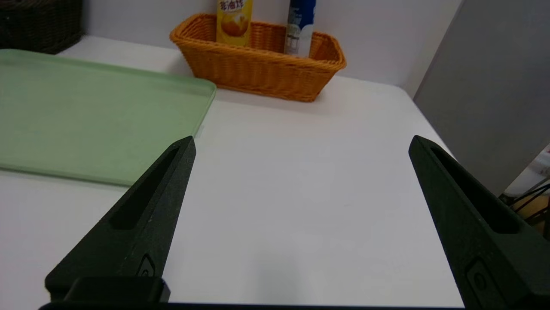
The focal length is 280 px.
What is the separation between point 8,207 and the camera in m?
0.253

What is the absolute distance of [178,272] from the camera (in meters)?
0.232

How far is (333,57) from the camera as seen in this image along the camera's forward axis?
52.7 centimetres

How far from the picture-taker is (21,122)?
344 mm

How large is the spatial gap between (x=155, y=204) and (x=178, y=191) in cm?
1.8

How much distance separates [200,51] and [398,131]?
0.358 m

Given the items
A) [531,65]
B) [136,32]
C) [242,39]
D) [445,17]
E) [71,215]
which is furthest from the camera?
[531,65]

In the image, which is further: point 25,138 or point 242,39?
point 242,39

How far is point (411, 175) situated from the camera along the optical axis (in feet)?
1.281

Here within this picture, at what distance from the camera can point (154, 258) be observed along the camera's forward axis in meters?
0.078

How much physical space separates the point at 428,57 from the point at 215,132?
51.1 centimetres

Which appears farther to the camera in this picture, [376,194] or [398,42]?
[398,42]

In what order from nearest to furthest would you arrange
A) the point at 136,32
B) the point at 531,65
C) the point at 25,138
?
the point at 25,138 → the point at 136,32 → the point at 531,65

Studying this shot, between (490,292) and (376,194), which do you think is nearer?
(490,292)

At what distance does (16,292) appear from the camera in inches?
7.94

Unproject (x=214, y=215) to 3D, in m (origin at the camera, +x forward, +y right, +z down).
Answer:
(0.284, -0.064, 0.060)

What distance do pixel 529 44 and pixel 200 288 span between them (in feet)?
2.740

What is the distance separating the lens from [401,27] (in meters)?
0.577

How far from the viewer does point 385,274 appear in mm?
262

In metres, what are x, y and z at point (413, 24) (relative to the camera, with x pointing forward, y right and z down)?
(0.572, 0.281, -0.273)

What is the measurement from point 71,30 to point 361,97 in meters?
0.593

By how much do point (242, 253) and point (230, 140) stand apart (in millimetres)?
176

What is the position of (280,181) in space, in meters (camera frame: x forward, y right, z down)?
(0.339, 0.004, 0.029)
